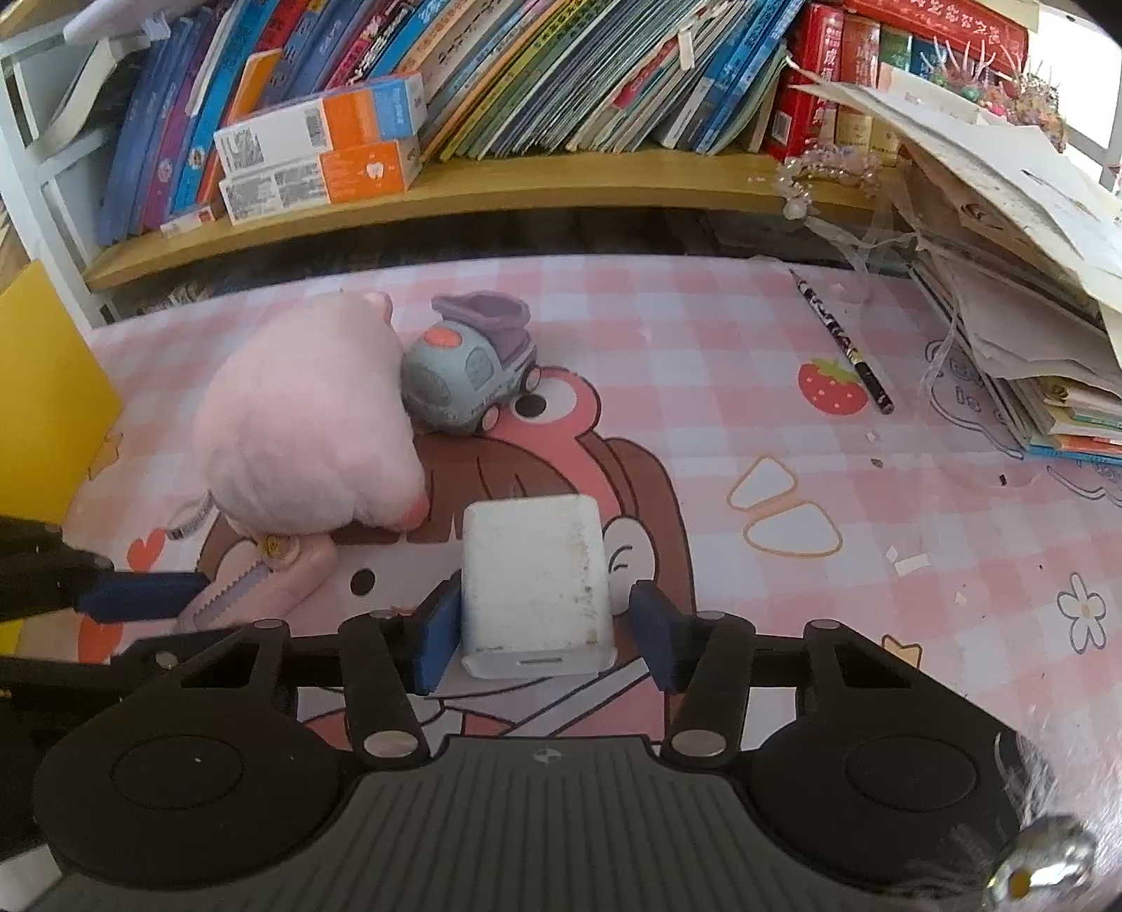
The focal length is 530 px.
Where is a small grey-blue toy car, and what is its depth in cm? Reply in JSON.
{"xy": [477, 359], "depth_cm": 19.8}
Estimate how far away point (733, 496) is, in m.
0.190
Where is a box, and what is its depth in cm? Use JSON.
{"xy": [383, 109], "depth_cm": 26.1}
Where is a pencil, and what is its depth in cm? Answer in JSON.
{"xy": [832, 324], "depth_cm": 24.9}
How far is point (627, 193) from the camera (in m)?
0.299
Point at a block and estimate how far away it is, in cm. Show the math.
Position in the image: (535, 568)
Endpoints: (528, 498), (540, 675)
Apparent size = sqrt((540 - 528)^2 + (675 - 498)^2) = 177 px
Actual size ≈ 4.9 cm
Distance = focal length * actual size / apparent size = 530 * 4.9 / 177 = 14.7 cm
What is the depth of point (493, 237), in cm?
45.0
